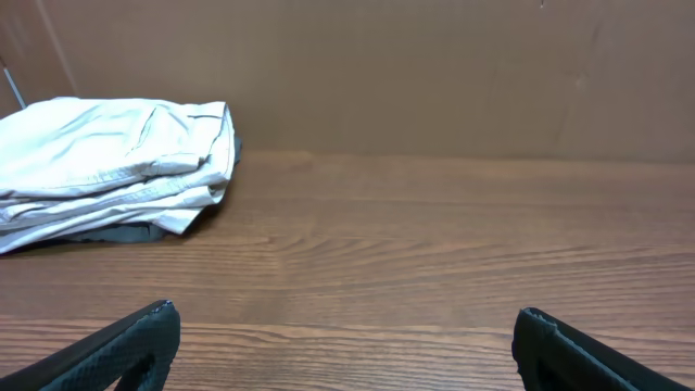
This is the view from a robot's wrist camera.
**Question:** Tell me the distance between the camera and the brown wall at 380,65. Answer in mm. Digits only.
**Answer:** 548

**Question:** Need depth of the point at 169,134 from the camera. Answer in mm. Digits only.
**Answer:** 476

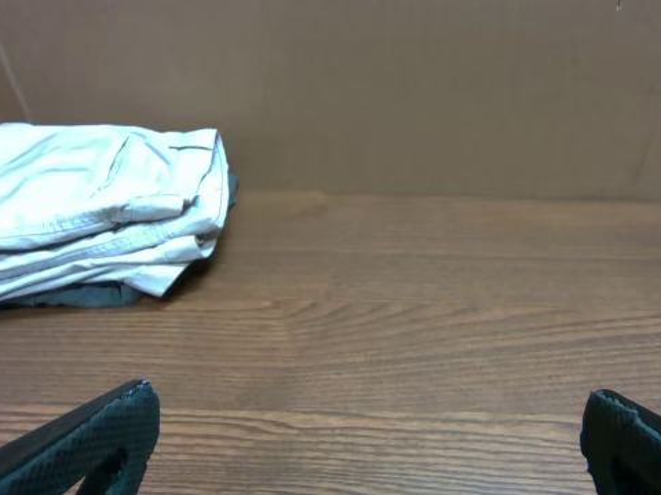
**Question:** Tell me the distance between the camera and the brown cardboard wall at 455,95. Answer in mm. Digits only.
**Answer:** 544

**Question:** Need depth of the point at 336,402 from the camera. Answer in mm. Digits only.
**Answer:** 308

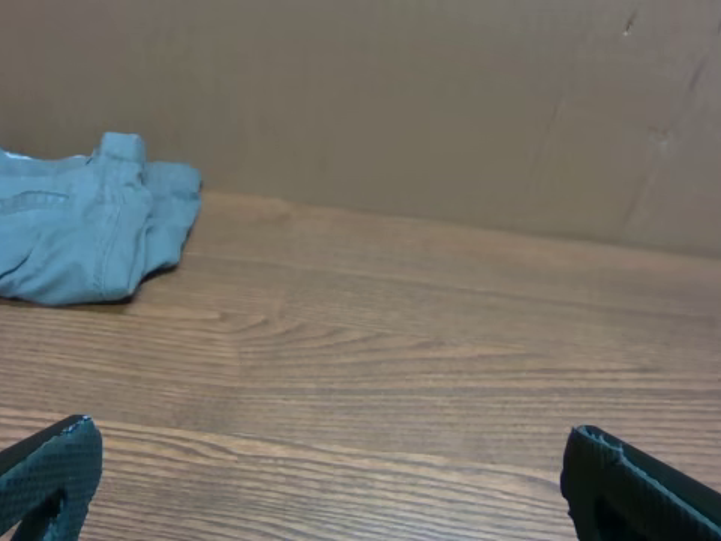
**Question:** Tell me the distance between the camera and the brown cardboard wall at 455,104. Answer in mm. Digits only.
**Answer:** 559

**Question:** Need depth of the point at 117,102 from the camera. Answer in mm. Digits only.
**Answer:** 552

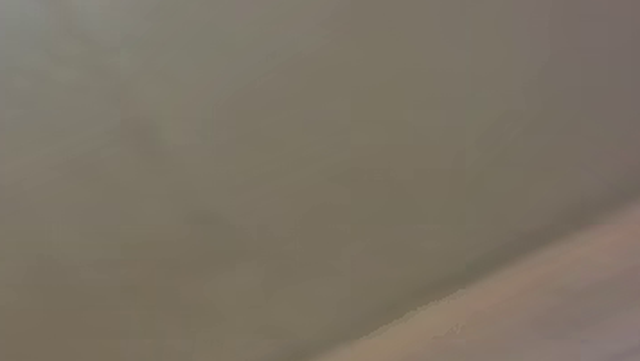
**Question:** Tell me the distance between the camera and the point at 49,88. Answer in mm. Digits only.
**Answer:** 532

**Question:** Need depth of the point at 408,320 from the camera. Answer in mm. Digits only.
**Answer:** 636

